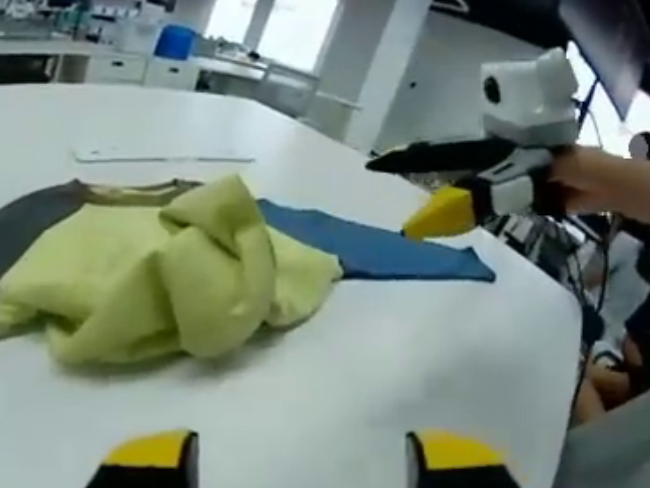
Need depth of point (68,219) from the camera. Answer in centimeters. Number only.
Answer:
27.5
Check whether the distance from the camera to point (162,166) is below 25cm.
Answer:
nope
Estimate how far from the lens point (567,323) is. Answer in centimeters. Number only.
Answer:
52.4
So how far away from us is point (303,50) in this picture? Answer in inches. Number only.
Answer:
215.6
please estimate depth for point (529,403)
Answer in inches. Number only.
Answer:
11.7
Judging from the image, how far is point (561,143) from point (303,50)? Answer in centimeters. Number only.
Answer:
606.2
